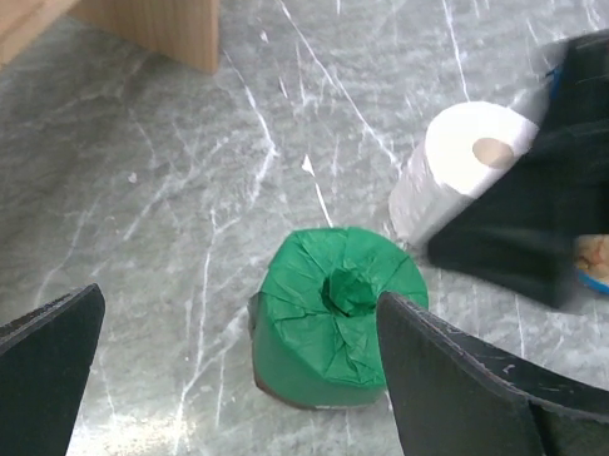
Which side of the photo, top or bottom, should a crop start from so that the green-wrapped paper towel roll near [312, 311] disappears before the white roll near [476, 139]?
Answer:
Bottom
To touch the green-wrapped paper towel roll near [312, 311] and then the white roll near [476, 139], should the gripper travel to the left or right?
Answer:
Right
If the arm jogs its gripper a bit to the right in the camera image, does that move it toward or away from the white roll near [476, 139]?
Answer:
Toward
